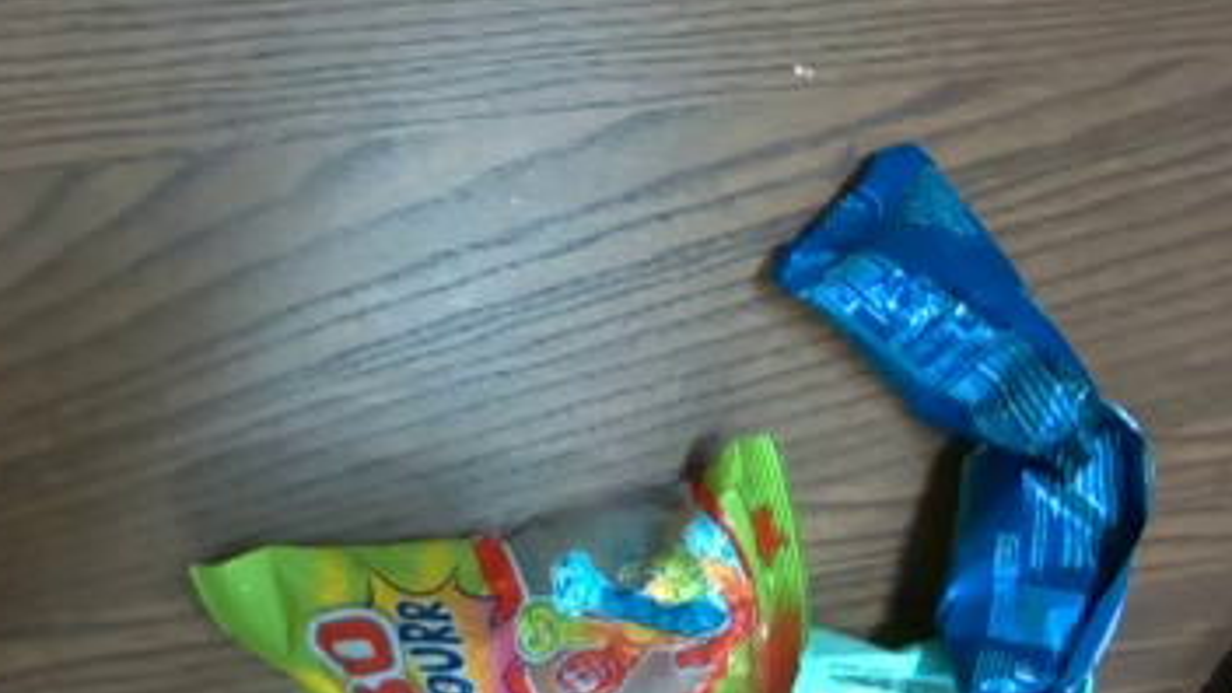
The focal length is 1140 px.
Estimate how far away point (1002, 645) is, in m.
0.329
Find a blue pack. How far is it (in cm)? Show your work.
Pixel: (897, 264)
Edges: (873, 157), (1094, 668)
Span in the image = sqrt((1094 - 873)^2 + (668 - 157)^2) = 557 px
True span: about 16.3 cm
Depth = focal length * true span / span in the image = 1140 * 16.3 / 557 = 33.4 cm
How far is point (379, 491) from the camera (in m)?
0.331
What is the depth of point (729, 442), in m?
0.350
